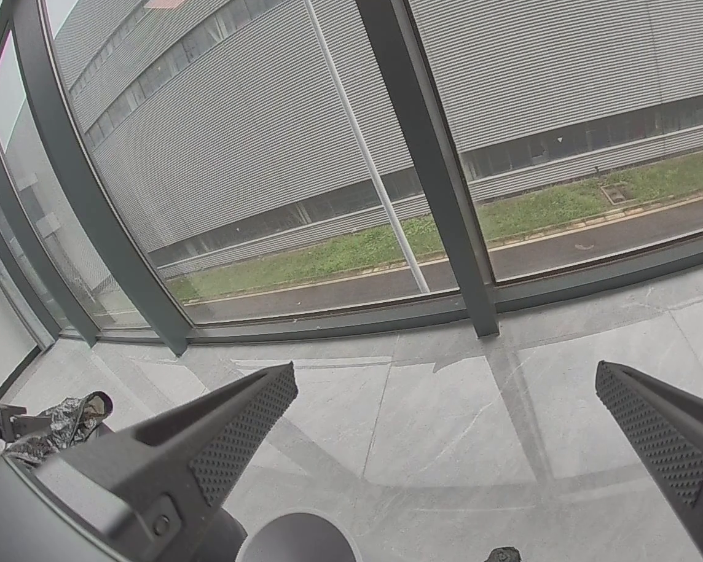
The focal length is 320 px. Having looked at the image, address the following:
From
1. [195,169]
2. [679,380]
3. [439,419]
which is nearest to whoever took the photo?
[679,380]

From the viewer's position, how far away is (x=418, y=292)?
1.050 meters

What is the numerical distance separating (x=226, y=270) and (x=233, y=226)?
0.805 ft

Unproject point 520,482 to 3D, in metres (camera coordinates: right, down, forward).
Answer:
(0.300, 0.417, 0.537)

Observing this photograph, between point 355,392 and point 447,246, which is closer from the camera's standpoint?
point 447,246

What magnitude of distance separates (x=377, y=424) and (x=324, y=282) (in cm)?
51.9

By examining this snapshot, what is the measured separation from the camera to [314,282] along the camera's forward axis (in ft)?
3.865

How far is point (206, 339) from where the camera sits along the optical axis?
1.549m

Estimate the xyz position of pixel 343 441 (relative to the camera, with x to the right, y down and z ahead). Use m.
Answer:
(-0.034, 0.422, 0.834)

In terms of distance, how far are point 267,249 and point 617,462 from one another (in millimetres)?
1151

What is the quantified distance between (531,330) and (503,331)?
0.081 meters

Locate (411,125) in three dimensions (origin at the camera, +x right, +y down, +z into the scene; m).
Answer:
(0.108, -0.302, 0.567)

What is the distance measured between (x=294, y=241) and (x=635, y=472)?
1085 millimetres

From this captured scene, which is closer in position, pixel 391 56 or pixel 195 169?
pixel 391 56

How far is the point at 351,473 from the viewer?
75.2 cm

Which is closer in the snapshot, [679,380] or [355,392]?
[679,380]

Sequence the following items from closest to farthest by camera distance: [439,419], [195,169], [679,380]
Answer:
[679,380] → [439,419] → [195,169]

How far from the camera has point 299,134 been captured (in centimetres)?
82.5

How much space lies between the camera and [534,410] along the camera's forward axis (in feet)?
2.054

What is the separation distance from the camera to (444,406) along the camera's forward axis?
2.510ft

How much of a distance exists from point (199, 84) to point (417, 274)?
0.892 metres

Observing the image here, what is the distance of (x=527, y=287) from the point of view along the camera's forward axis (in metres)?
0.840

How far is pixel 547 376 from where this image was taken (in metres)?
0.666
